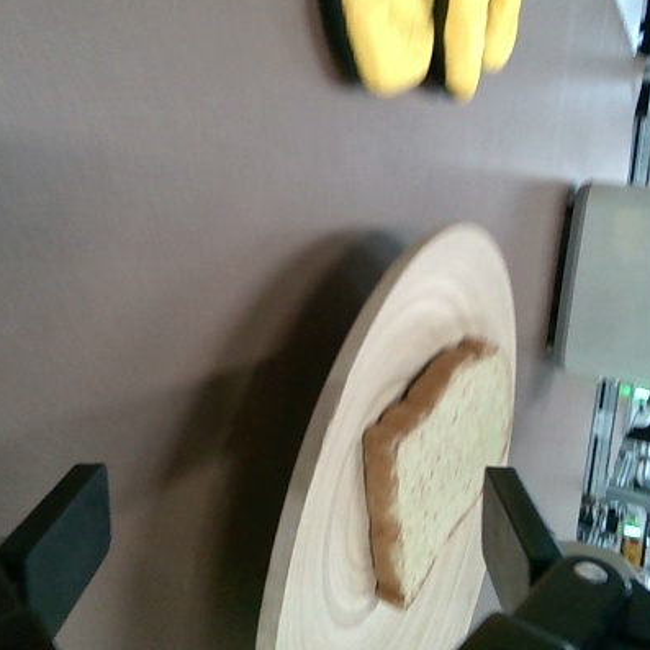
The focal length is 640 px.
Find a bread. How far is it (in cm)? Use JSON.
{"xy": [431, 446], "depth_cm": 33.8}
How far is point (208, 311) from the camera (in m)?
0.222
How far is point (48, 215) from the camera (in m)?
0.162
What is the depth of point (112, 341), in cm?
18.6
